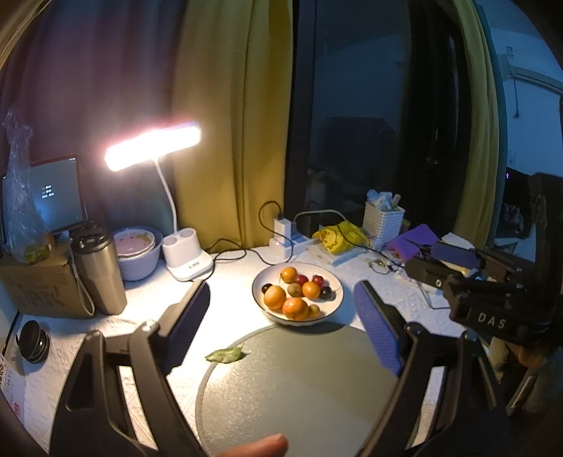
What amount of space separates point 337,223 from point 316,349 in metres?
0.418

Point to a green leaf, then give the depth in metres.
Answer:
[225,354], 0.277 metres

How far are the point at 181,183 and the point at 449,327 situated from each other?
2.144 ft

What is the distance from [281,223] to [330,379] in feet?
1.249

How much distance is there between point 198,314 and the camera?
0.095 m

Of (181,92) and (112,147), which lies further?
(181,92)

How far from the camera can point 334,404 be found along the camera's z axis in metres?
0.206

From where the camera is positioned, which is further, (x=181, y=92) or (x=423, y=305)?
(x=423, y=305)

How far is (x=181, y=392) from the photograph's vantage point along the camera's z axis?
20.5 centimetres

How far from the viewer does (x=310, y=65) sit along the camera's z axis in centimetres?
47.4

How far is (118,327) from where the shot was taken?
27.1cm

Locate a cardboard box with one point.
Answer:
(39,281)

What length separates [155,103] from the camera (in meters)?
0.342

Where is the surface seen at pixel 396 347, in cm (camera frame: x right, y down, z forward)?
(4.5, 4.7, 6.6)

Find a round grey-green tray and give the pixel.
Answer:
(299, 390)

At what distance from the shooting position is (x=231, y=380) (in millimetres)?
237

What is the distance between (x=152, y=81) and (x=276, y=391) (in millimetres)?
593

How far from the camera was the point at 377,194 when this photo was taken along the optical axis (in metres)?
0.585

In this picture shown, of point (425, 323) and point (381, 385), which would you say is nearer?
point (381, 385)

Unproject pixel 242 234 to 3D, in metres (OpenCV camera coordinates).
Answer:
(-0.098, 0.021, 0.566)
